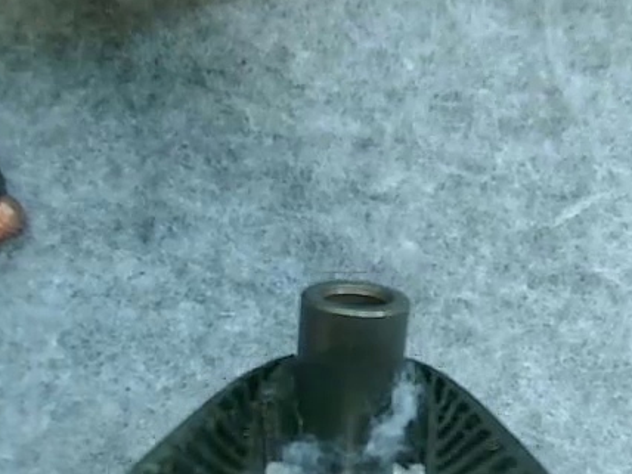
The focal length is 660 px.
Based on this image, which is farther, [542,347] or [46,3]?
[46,3]

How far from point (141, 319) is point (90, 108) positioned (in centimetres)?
5.2

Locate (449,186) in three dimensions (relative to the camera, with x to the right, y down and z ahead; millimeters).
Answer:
(32, -12, 156)

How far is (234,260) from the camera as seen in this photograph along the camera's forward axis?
0.161 meters

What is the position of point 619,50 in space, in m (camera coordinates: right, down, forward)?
(0.072, -0.045, 0.154)

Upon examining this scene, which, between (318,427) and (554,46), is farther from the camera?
(554,46)

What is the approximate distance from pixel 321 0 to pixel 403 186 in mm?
50

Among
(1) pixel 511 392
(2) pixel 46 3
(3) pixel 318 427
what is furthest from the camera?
(2) pixel 46 3

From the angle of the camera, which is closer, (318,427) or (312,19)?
(318,427)

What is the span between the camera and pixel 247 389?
113mm

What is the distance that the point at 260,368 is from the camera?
11.9 cm

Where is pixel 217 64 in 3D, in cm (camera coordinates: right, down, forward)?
(-2.4, -4.2, 16.6)

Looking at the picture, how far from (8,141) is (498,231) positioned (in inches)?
4.71

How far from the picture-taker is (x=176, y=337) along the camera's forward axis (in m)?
0.161

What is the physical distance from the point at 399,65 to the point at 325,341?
0.081m

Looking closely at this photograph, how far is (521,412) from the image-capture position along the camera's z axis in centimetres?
14.9

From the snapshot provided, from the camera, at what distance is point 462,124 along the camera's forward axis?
15.7 centimetres

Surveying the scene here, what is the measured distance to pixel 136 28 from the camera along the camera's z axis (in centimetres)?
16.9

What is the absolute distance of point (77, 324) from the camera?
16.4cm

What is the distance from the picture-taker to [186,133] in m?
0.165

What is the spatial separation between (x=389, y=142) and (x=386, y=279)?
0.033 metres

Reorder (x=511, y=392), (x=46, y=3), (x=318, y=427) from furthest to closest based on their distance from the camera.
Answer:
(x=46, y=3), (x=511, y=392), (x=318, y=427)

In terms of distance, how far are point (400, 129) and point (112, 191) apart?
0.231 feet
